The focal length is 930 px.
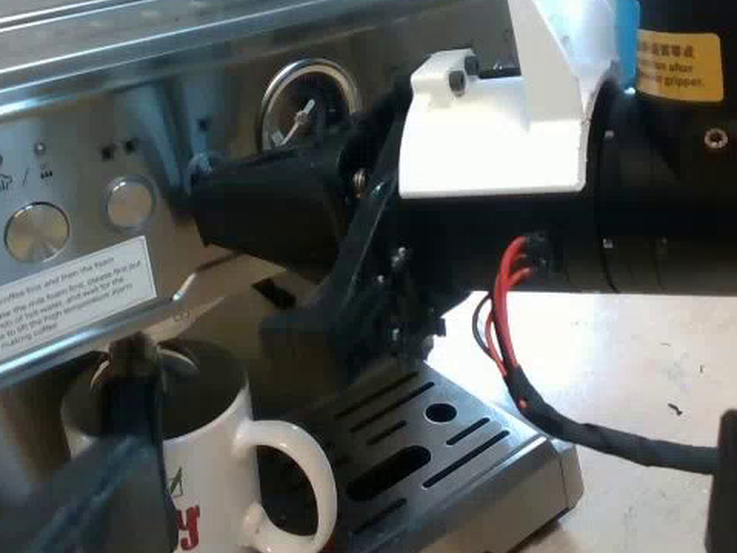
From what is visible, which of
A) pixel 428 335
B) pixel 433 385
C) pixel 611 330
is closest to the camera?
pixel 428 335

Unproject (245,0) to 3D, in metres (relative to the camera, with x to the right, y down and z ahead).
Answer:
(-0.041, -0.093, 0.318)

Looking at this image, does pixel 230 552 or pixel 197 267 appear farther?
pixel 230 552

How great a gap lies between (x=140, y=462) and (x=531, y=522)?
43.9 cm

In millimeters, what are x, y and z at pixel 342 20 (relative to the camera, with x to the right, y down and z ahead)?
(-9, -91, 334)

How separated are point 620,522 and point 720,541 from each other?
455 mm

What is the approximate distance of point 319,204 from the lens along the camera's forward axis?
0.886 feet

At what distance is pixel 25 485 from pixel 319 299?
26.6 centimetres

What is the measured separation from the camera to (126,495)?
0.345 ft

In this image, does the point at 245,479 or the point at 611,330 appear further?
the point at 611,330

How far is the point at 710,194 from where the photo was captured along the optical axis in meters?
0.22

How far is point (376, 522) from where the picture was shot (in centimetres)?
47.4

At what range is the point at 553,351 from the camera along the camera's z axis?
0.70m

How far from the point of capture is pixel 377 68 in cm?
35.2

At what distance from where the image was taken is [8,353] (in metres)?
0.30

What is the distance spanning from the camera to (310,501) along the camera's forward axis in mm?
489

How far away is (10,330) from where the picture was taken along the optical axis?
0.29 m

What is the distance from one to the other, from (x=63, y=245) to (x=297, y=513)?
0.771 feet

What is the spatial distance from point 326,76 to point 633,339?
0.45 m

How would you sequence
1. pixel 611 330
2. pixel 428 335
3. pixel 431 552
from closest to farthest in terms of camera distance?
1. pixel 428 335
2. pixel 431 552
3. pixel 611 330

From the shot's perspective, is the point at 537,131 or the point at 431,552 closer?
the point at 537,131

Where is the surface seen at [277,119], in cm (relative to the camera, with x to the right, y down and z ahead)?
(-3.2, -5.6, 33.2)

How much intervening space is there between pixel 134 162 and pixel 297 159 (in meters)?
0.06
